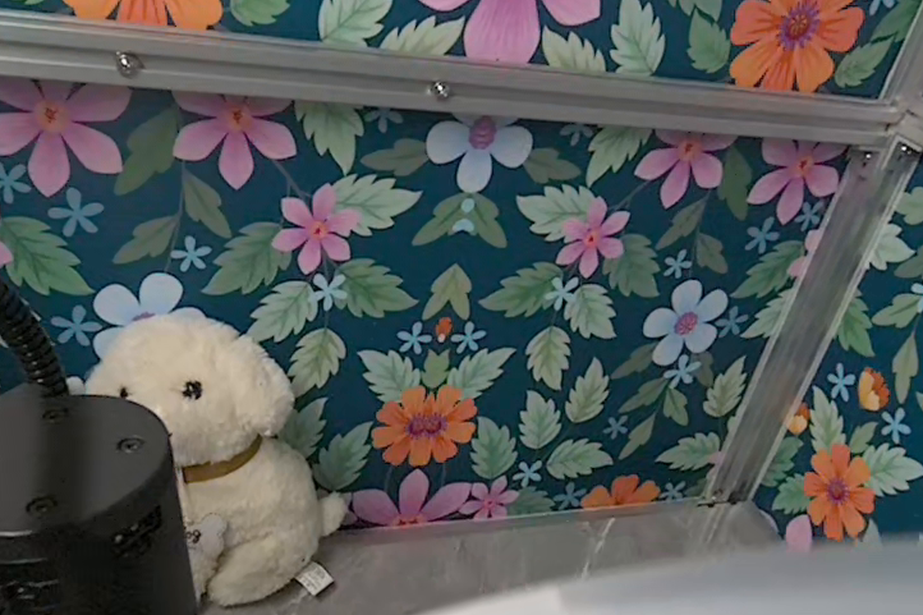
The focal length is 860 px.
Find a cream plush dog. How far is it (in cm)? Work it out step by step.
Position in the image: (182, 362)
Endpoints: (147, 317), (297, 570)
Size in pixels = √((297 − 147)² + (570 − 317)²) = 294 px
Real size ≈ 22.6 cm
Depth = focal length × real size / size in pixels = 860 × 22.6 / 294 = 66.1 cm
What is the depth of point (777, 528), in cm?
91.6
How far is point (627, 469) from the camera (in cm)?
92.8
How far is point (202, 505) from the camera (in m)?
0.667
